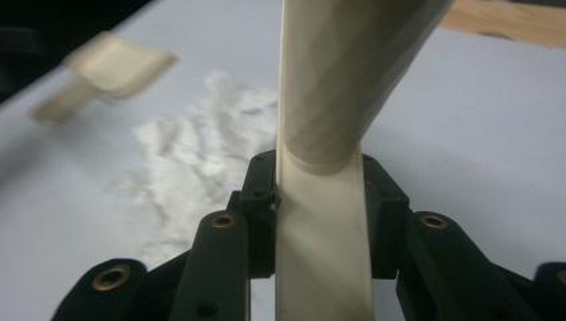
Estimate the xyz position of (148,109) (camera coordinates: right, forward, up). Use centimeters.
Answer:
(-16.8, 36.5, 6.6)

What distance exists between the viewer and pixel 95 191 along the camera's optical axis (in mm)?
305

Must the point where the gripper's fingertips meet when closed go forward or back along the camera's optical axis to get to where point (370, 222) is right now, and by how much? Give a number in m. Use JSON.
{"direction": "back", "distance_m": 0.029}

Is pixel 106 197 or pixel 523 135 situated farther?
pixel 106 197

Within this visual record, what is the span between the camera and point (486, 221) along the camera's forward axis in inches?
7.89

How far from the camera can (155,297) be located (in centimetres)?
6.3

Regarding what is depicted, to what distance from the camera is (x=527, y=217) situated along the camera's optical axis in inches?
7.71

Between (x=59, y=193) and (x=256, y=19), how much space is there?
13.40 inches

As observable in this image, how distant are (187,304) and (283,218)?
1.56 inches

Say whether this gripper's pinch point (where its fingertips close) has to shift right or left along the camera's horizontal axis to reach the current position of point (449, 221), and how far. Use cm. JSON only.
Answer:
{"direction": "right", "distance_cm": 3.3}

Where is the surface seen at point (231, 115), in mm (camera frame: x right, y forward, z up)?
(-55, 320, 50)

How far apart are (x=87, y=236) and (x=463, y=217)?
0.325 metres

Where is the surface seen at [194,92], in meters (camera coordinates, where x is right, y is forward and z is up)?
(-0.110, 0.362, 0.085)

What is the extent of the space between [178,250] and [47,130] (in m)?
0.302

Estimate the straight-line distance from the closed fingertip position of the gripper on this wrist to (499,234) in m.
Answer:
0.166

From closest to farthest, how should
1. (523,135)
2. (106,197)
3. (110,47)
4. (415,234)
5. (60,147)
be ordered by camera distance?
(415,234) → (523,135) → (106,197) → (60,147) → (110,47)

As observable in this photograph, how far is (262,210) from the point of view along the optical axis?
0.080 metres

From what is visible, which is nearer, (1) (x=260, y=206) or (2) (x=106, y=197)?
(1) (x=260, y=206)

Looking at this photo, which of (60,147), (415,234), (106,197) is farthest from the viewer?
(60,147)

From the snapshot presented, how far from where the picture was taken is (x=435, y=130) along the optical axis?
25.1cm

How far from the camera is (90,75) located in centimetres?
45.1

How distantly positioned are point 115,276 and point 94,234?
0.261 meters

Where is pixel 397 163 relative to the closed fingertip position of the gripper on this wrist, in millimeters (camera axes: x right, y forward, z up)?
(87, 129, 6)

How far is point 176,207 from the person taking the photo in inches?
10.49

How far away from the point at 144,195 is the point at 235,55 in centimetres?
21.6

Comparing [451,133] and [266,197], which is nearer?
[266,197]

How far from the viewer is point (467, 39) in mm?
304
